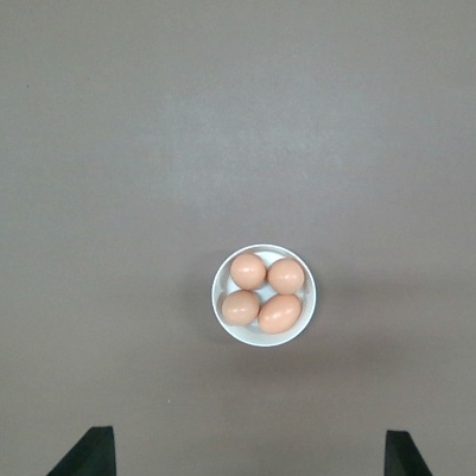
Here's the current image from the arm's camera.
Input: How wide must the gripper open to fit around the bowl, in cm?
Output: Around 12.0 centimetres, I'd say.
Input: Before I pick it up, is the egg at (279, 312) wider than 11 centimetres?
Output: No.
Input: need distance the bowl at (251, 335) to the egg at (279, 312)
I need it in cm.
Output: About 4.5 centimetres apart.
